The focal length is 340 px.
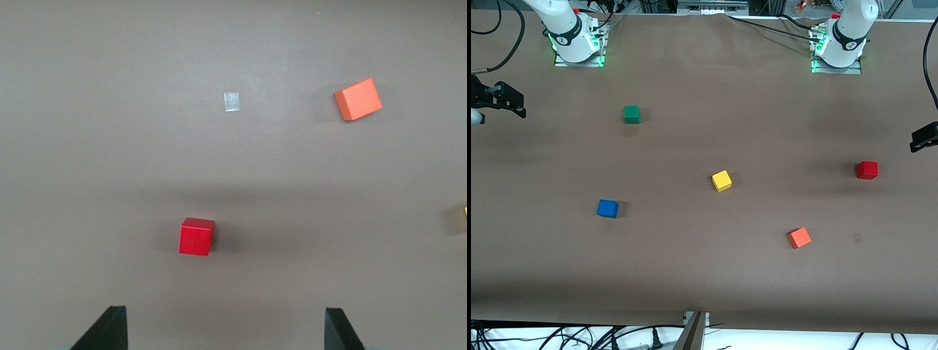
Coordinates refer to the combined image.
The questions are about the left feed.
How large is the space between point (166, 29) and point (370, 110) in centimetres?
34.3

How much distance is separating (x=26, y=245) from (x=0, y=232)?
0.163ft

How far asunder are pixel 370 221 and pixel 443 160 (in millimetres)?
161

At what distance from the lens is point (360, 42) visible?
0.538 metres

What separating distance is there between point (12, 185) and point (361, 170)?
23.74 inches

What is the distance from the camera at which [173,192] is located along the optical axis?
1.923 feet

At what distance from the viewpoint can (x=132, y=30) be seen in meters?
0.550

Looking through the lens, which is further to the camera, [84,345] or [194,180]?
[194,180]

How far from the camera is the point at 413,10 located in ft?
1.731

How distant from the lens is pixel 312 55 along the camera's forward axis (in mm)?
544

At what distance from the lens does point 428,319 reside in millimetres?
603

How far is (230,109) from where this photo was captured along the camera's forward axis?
22.11 inches

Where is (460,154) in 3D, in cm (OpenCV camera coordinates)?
(38.9, -3.4, 55.7)

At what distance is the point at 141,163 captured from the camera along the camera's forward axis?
0.581 metres

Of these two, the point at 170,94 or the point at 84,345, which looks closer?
the point at 84,345

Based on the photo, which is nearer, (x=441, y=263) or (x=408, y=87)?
(x=408, y=87)

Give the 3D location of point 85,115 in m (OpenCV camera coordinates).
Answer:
(-0.246, -0.099, 0.572)
